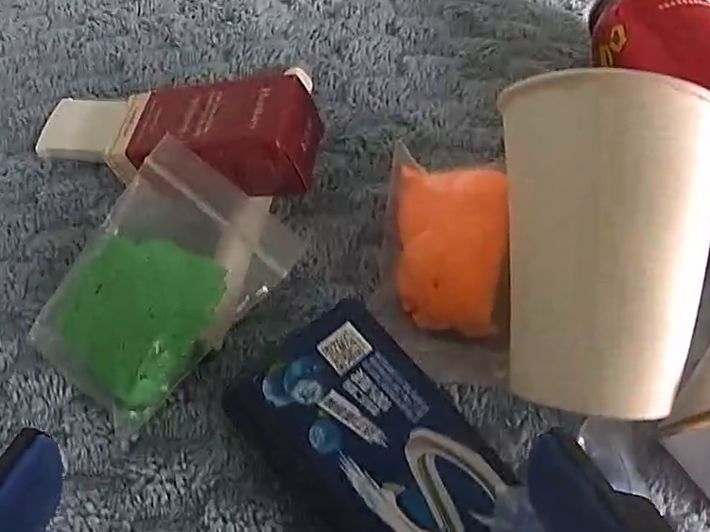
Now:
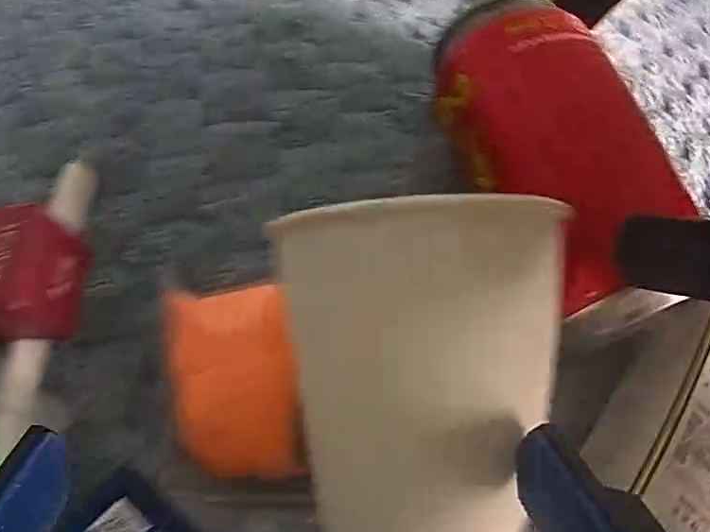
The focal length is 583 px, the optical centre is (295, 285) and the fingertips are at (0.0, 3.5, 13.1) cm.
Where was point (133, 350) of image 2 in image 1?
[351, 220]
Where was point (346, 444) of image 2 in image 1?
[549, 276]
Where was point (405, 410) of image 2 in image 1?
[598, 251]
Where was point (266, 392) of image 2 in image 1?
[474, 250]
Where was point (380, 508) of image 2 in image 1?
[573, 333]
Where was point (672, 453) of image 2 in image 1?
out of view
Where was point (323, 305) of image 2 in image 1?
[538, 158]
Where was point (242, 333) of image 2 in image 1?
[459, 198]
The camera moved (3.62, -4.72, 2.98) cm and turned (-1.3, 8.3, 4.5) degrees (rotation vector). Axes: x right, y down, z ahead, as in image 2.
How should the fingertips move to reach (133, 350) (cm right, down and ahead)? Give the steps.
Same point in image 1: (351, 220)
Lens distortion: small
Without the rotation = (351, 220) rotated by (1.3, -8.3, -4.5) degrees = (261, 206)
Shift in y = 206 - 350 = -144 px
Pixels from centre = 206 - 285 = -79 px
Depth = (focal length * move down - pixels from centre * move ahead) / shift = (583 * (-4.72) - (-79) * 2.98) / (-144) = (-2751.76 - (-235.42)) / (-144) = -2516.34 / (-144) = 17.5 cm
Right of the camera = (x - centre x) * depth / focal length = (133 - 295) * 17.5 / 583 = -4.9 cm
Down from the camera = (y - centre y) * depth / focal length = (350 - 285) * 17.5 / 583 = 2.0 cm
From the fingertips = (right, down, depth) - fingertips = (-4.9, 2.0, 17.5) - (0.0, 3.5, 13.1) = (-4.9, -1.5, 4.4) cm
If I closed now, would that point be between the fingertips? no
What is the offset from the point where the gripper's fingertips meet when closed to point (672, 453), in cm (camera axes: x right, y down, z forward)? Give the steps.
Same point in image 1: out of view, so can't triangulate
Depth by eye: about 11.9 cm
Right of the camera: about 9.4 cm
Down from the camera: about 4.2 cm
From the fingertips = (right, down, depth) - fingertips = (9.4, 4.2, 11.9) - (0.0, 3.5, 13.1) = (9.4, 0.7, -1.2) cm
If I closed now, would that point be between the fingertips? no
